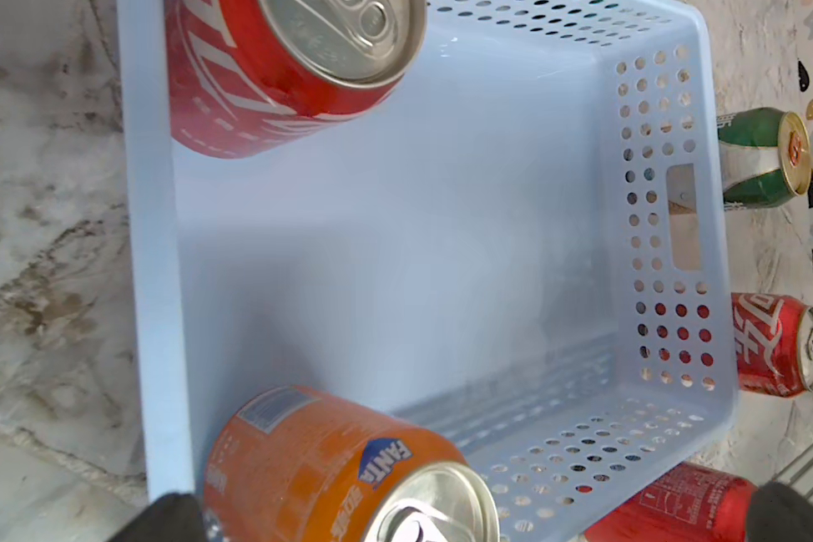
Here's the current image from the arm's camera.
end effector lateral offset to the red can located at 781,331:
0.20 meters to the right
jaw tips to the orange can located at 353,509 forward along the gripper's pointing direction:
0.04 meters
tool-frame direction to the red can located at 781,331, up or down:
down
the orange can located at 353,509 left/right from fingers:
0.03 meters to the left
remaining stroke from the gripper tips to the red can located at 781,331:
0.23 meters
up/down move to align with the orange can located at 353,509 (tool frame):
0.06 meters down
